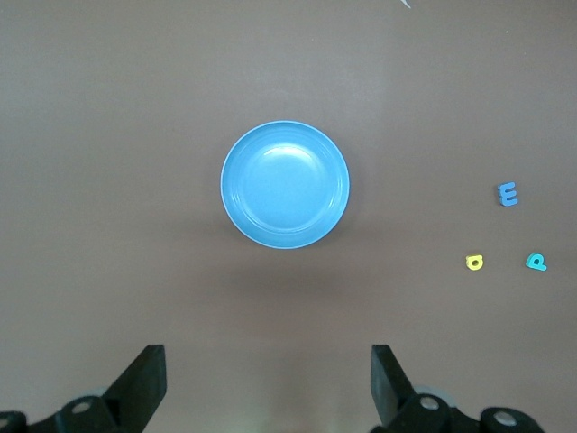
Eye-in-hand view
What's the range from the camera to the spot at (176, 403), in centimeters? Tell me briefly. The spot at (176, 403) appears at a camera distance of 64.7 cm.
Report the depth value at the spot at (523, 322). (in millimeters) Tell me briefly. From the lens, the spot at (523, 322) is about 601 mm away.
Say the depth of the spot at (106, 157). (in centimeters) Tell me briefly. Measured from the camera, the spot at (106, 157) is 55.6 cm away.
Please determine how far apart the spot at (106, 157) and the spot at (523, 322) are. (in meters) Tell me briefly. Between the spot at (106, 157) and the spot at (523, 322), the distance is 0.753 m.
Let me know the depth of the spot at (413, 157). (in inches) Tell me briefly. The distance from the camera to the spot at (413, 157) is 21.6 in.
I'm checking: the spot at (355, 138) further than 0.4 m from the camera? yes
